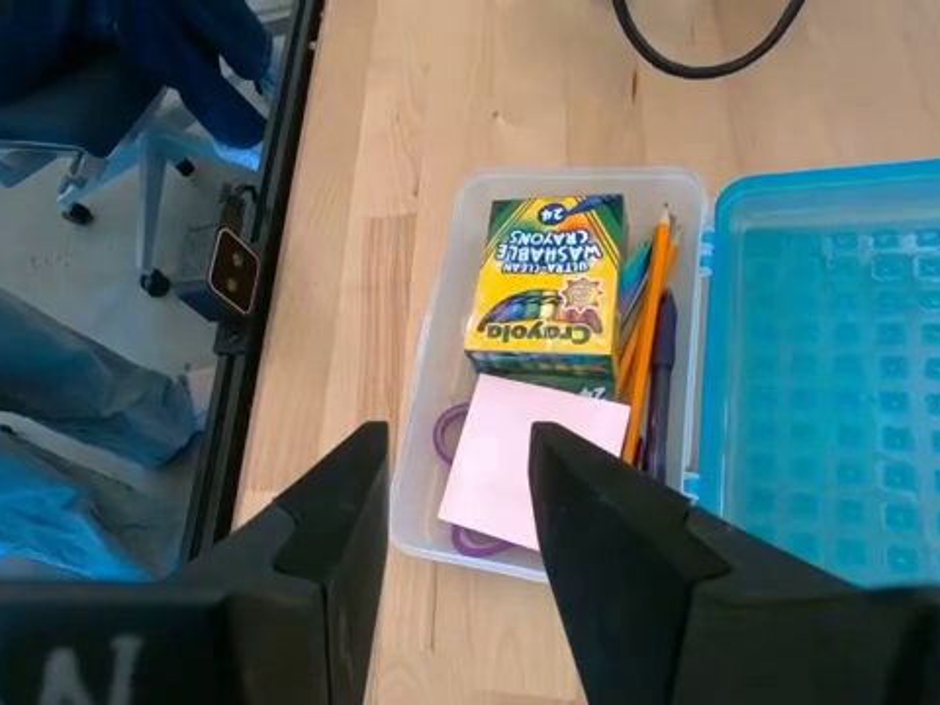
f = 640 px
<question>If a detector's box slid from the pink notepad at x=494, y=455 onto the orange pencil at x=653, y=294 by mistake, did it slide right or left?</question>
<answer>right</answer>
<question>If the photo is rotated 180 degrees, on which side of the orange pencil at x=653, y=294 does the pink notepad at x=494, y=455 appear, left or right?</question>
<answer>right</answer>
